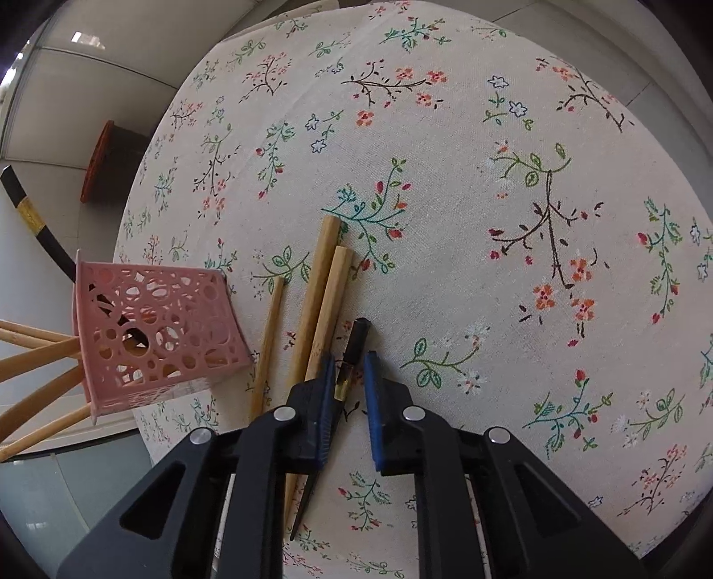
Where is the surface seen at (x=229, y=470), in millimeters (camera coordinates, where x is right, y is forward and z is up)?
(-36, 63, -52)

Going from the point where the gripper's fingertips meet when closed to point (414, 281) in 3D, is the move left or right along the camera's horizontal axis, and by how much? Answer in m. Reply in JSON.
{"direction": "right", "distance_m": 0.025}

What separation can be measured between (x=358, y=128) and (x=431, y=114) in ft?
0.123

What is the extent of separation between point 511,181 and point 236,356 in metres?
0.165

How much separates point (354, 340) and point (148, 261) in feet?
0.785

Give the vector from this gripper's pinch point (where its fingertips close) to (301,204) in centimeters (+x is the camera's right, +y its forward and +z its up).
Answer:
(-2.7, 0.7, 8.3)

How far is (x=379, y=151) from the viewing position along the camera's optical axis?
116 millimetres

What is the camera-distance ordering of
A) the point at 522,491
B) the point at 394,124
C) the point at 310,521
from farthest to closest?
the point at 310,521, the point at 394,124, the point at 522,491

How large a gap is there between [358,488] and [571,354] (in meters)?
0.126

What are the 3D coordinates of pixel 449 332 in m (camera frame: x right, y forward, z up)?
(0.039, 0.105, -0.015)

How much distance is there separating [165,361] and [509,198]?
16.9cm

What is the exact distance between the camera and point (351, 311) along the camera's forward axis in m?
0.125

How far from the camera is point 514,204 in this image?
0.092 m

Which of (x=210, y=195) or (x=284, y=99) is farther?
(x=210, y=195)

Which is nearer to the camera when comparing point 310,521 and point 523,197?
point 523,197

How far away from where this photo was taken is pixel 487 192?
0.316ft

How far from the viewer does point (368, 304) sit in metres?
0.121

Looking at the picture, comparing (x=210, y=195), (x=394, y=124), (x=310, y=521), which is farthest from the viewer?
(x=210, y=195)

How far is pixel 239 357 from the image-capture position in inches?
5.85

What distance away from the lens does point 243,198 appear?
0.157 meters

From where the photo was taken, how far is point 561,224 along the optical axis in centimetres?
8.3

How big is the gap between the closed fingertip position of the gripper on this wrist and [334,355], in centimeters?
1.2

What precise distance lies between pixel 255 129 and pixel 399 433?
0.629 feet

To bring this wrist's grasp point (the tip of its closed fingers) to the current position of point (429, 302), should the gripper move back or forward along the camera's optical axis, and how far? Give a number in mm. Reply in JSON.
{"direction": "back", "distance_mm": 20}

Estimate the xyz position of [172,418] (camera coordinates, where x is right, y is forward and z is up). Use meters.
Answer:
(-0.187, 0.220, -0.130)

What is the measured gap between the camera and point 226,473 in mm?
62

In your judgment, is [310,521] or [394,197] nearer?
[394,197]
